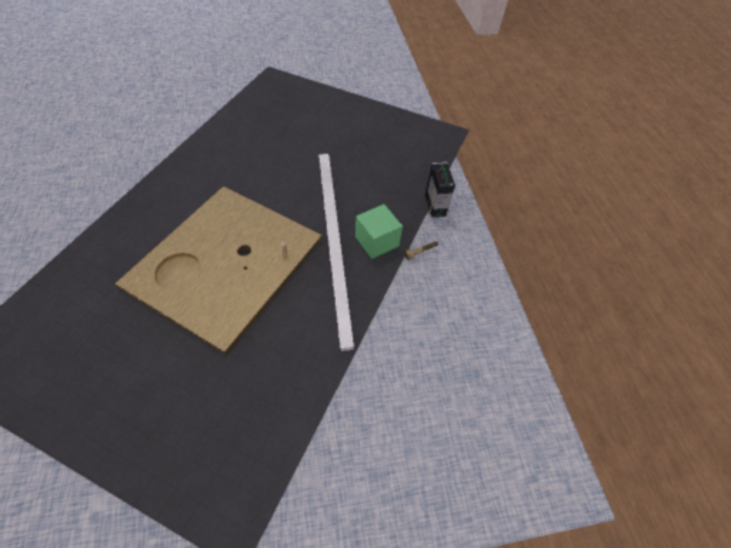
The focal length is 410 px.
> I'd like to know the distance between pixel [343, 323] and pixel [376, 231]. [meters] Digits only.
0.102
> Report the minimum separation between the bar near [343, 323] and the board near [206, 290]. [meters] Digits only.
0.007
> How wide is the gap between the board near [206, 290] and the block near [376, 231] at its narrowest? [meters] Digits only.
0.038
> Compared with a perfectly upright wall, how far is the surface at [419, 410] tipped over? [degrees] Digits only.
90
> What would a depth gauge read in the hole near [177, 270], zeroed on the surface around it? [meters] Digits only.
0.005
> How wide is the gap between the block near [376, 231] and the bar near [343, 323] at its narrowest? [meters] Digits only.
0.019
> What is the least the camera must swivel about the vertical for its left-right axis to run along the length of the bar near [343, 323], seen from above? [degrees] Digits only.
82
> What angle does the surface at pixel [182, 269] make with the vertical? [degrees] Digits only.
90
